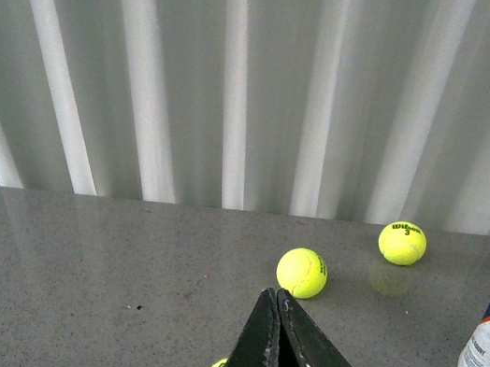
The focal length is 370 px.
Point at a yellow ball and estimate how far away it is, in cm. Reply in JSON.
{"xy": [402, 241], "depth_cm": 55.3}
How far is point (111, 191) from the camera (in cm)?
75.8
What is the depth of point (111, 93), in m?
0.646
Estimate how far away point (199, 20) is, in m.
0.556
